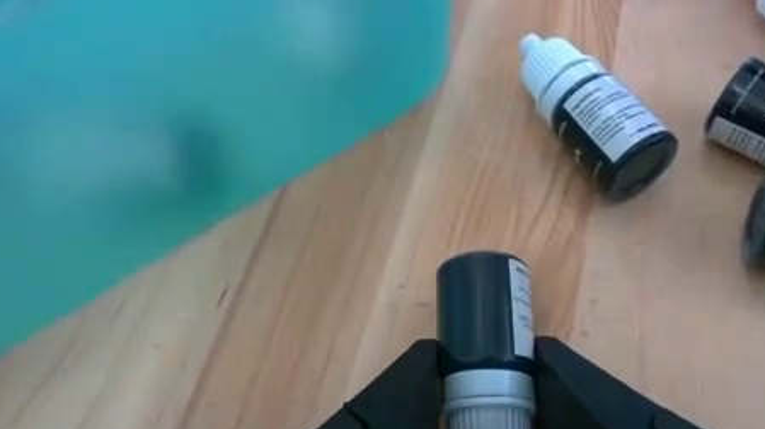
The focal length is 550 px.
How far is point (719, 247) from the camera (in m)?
0.12
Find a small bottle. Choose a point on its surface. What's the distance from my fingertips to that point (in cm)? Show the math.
Where the fingertips would meet: at (490, 366), depth ≈ 11.0 cm
Small bottle: at (624, 145), depth ≈ 11.4 cm
Forward = object depth - fingertip depth = 11.4 - 11.0 = 0.4 cm
Right of the fingertips ≈ 2.8 cm
Down from the fingertips ≈ -4.5 cm
Total distance = √(forward² + right² + down²) = √(0.4² + 2.8² + (-4.5)²) = 5.3 cm
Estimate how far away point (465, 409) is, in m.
0.10
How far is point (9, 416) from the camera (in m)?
0.12
